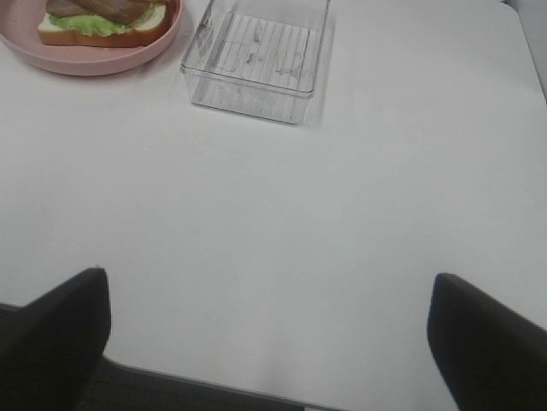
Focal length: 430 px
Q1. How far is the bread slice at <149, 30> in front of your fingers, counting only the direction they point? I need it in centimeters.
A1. 40.4 centimeters

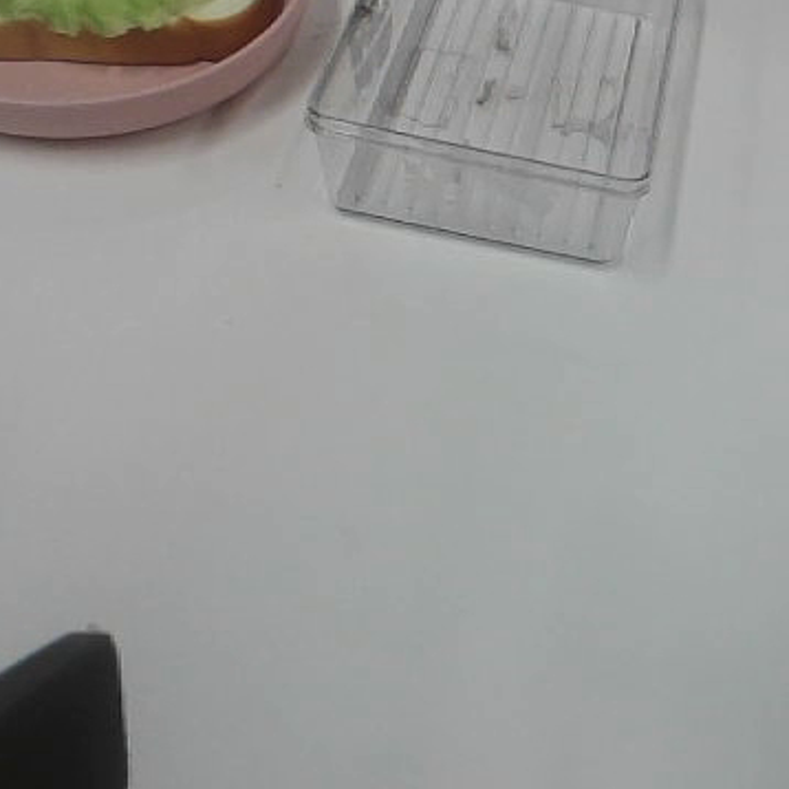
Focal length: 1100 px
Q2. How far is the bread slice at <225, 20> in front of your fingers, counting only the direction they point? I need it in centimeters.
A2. 40.5 centimeters

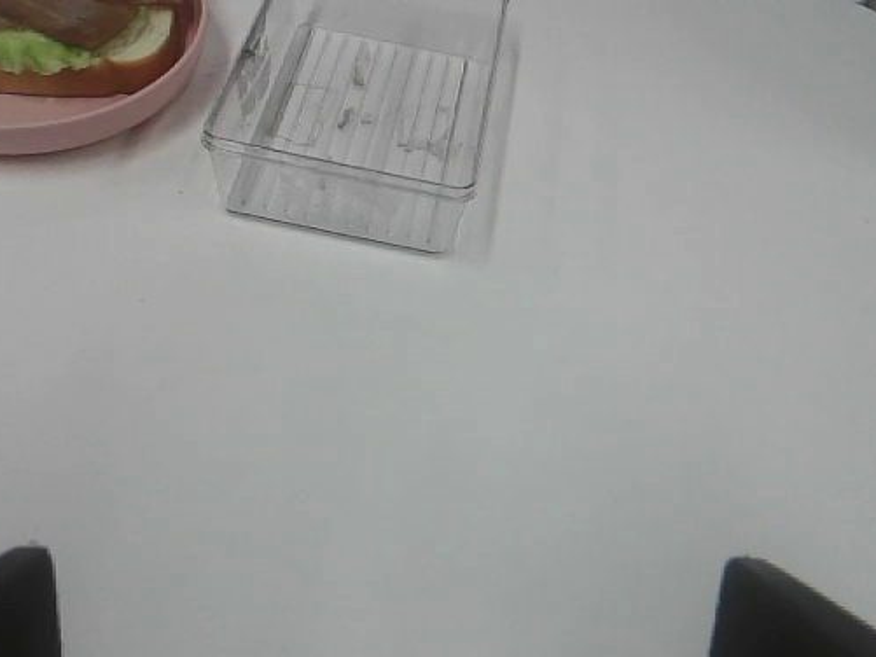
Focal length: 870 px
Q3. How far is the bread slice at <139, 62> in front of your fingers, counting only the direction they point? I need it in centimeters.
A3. 40.4 centimeters

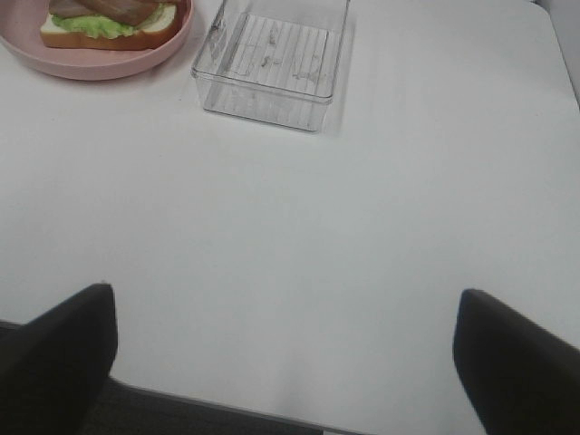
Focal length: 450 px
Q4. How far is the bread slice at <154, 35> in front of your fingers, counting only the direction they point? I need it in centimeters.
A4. 40.2 centimeters

